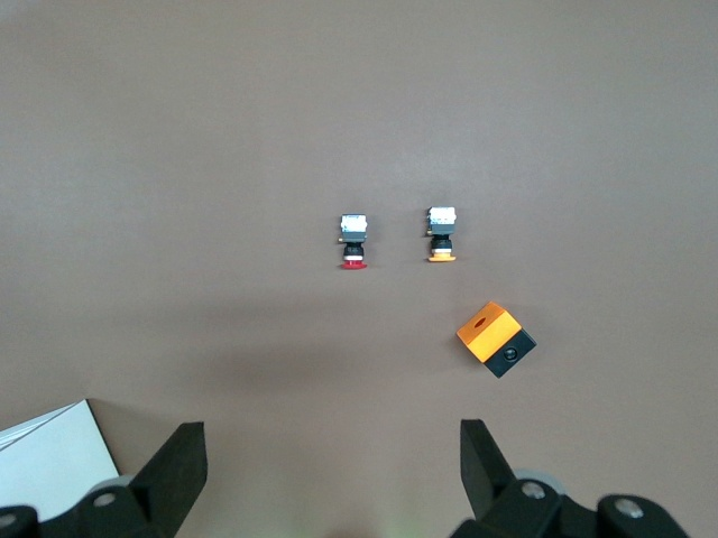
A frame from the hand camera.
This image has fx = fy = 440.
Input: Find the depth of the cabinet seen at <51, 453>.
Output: roughly 0.580 m
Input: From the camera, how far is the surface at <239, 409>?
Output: roughly 0.680 m
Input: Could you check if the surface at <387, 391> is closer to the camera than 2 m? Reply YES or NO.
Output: YES
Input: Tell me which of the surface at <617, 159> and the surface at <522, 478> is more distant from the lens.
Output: the surface at <617, 159>
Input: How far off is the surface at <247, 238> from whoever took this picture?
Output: roughly 0.648 m
